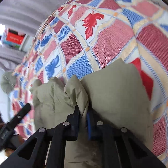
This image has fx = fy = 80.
Please tell me the depth of the surface at (70, 31) as seen from the camera. [inches] Round it.
14 in
Please tell me the depth of the khaki jacket seen at (110, 93) as seen from the camera. [inches] Round it.
5 in
Depth reading at the surface at (50, 96) in inches? Round it.
6 in
distance from camera to the surface at (75, 64) in inches? Round it.
11 in
Looking at this photo, what's the depth of the surface at (130, 85) in inches? Round it.
4 in
I wonder if the surface at (99, 45) is further away from the camera than the surface at (20, 126).
no
